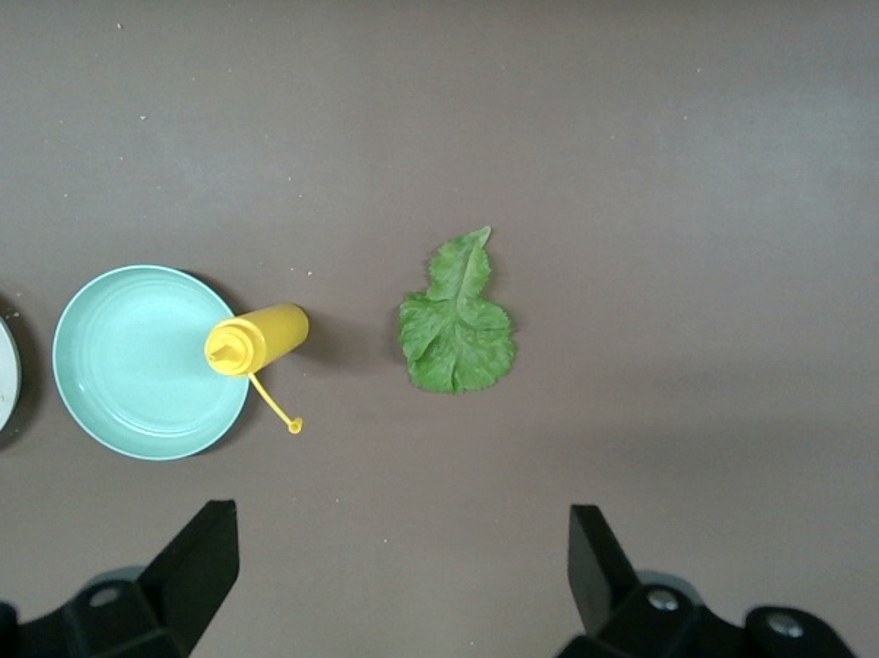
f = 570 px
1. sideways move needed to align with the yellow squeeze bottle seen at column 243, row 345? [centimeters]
Left 14.0 centimeters.
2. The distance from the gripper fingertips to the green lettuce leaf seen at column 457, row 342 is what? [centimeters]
Roughly 40.4 centimeters.
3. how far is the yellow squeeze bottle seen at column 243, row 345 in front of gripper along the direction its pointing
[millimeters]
Roughly 265 millimeters.
